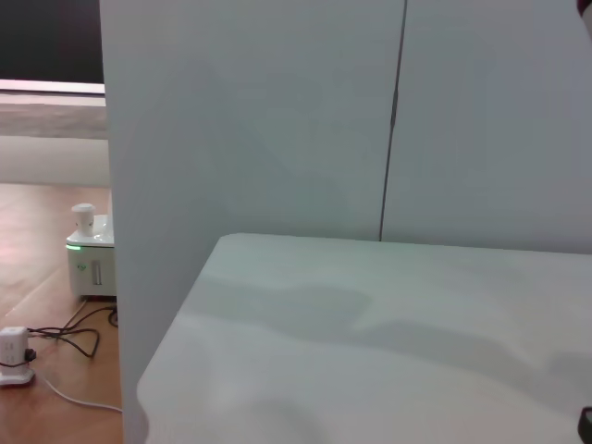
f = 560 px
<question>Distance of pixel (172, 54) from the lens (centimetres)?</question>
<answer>70.0 centimetres</answer>
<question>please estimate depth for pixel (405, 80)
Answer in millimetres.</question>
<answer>702 millimetres</answer>
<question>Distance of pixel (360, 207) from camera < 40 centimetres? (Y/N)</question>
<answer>N</answer>
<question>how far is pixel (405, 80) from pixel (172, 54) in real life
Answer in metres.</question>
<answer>0.292 metres</answer>
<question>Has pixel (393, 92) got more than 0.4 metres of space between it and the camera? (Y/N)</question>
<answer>Y</answer>
